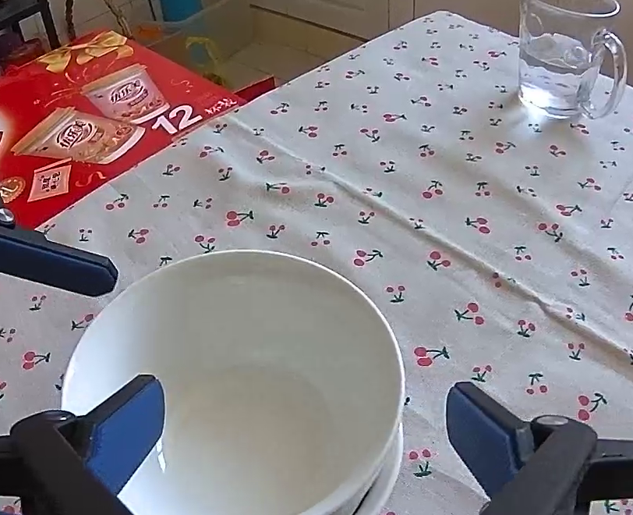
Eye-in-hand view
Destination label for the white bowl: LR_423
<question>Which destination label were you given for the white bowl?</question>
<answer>The destination label for the white bowl is LR_423.</answer>
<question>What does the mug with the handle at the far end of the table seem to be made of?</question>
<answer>It seems to be made of clear glass.</answer>
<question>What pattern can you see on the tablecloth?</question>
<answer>The tablecloth has a pattern of small red cherries with green stems and leaves.</answer>
<question>Is it pixel (185,290) or pixel (353,19) that's farther from the camera?</question>
<answer>pixel (353,19)</answer>
<question>How much extra distance from the camera does pixel (67,0) have compared with the red box @ (47,126)? I need it in inches. Leave out the unit.</question>
<answer>37.0</answer>
<question>Depth of pixel (367,22) from the viewer? I need it in inches. Leave out the unit.</question>
<answer>59.1</answer>
<question>From where this photo was taken, how far away is pixel (192,56)? I need it in inches. Leave out the unit.</question>
<answer>54.8</answer>
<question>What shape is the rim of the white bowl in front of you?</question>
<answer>Round</answer>
